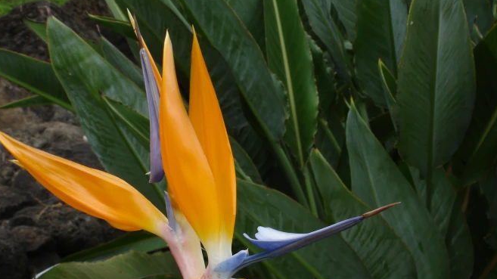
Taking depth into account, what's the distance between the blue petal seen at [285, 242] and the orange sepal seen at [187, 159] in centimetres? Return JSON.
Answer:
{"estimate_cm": 5.9}
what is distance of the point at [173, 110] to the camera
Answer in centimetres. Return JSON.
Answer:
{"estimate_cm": 37.0}
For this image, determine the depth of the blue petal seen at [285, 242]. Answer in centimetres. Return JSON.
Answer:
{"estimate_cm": 36.5}
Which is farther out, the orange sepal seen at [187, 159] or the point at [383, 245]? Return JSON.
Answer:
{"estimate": "point at [383, 245]"}
